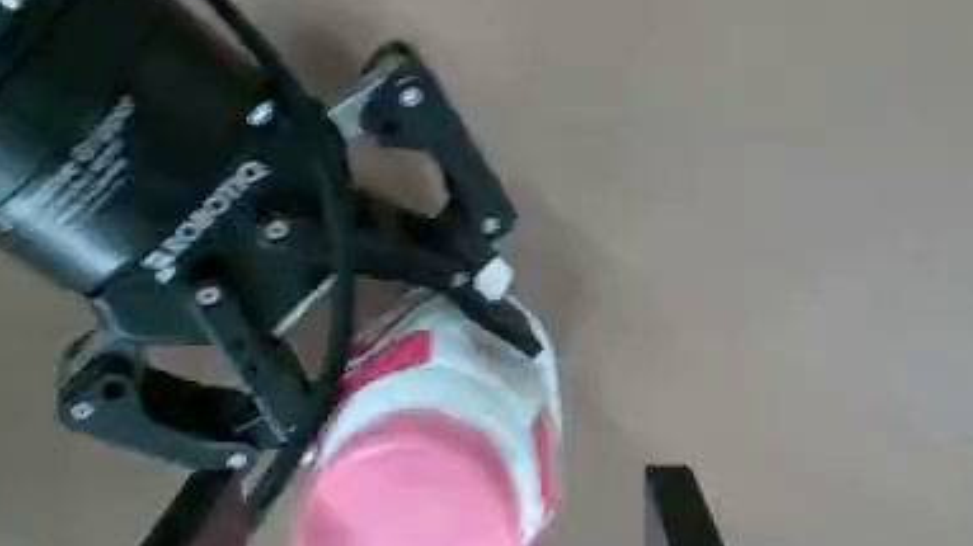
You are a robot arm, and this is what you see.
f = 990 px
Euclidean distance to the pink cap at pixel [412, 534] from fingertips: 0.4 inches.
